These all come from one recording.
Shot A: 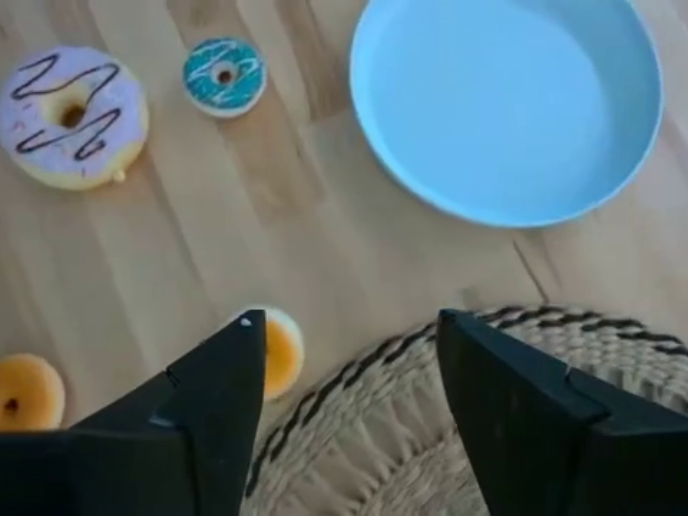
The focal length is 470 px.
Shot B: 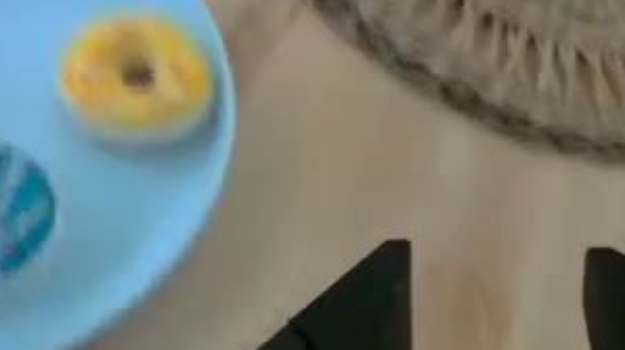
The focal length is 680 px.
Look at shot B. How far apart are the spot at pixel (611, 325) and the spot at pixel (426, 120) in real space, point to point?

23.1 centimeters

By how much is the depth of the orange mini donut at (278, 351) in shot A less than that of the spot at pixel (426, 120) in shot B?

7.4 centimeters

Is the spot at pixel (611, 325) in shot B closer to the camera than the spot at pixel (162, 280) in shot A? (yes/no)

Yes

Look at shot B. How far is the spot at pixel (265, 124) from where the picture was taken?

29.1 centimeters

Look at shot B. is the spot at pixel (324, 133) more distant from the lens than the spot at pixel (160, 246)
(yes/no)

Yes

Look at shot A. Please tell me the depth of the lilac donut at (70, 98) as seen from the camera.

24.7 centimeters

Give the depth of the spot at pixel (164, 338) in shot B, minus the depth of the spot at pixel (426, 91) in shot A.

-3.9 centimeters

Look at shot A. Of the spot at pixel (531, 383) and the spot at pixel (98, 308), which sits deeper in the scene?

The spot at pixel (98, 308)

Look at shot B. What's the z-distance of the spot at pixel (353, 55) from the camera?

31.9 centimeters

